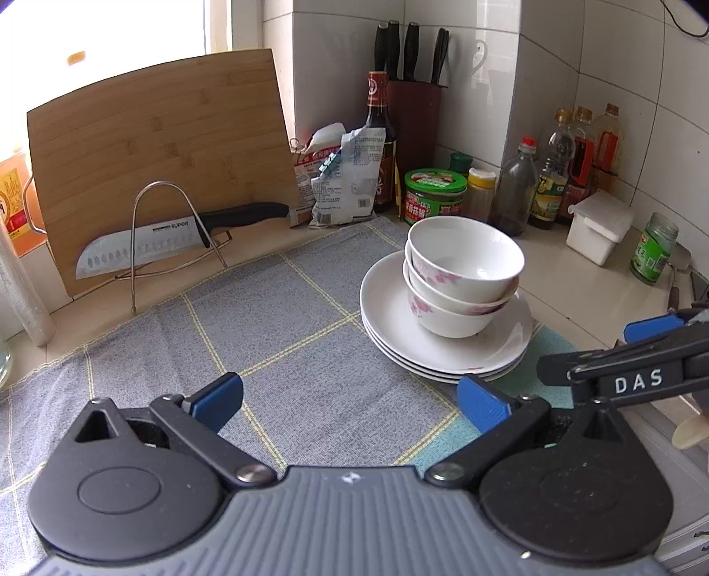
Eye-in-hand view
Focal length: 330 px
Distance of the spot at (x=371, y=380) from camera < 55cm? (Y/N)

Y

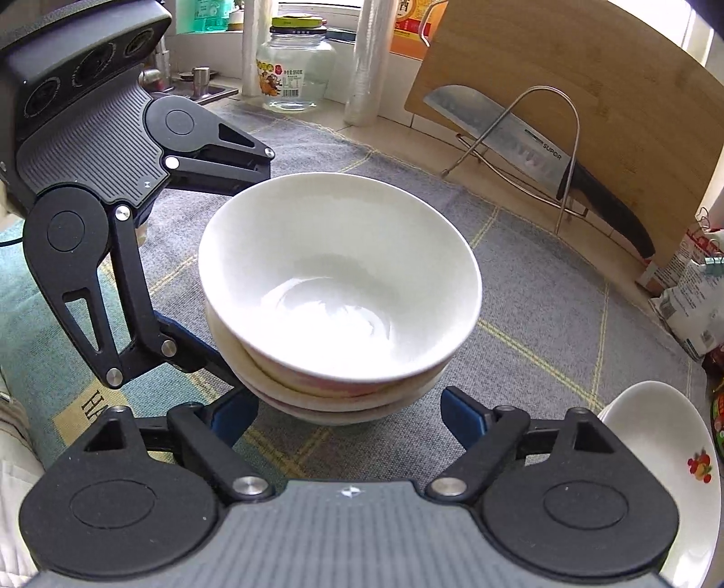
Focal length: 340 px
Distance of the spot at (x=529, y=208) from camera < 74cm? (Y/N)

Y

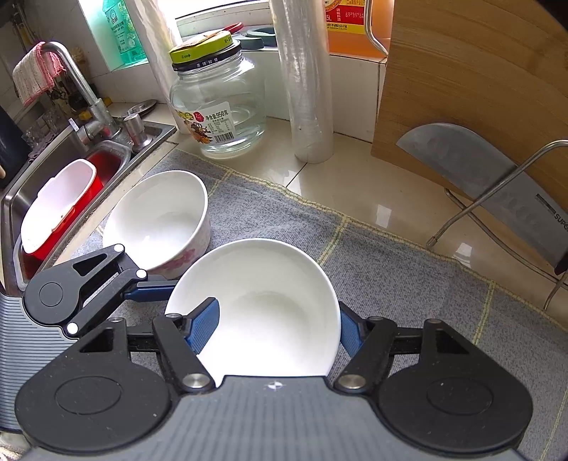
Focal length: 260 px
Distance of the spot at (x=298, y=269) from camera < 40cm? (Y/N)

Y

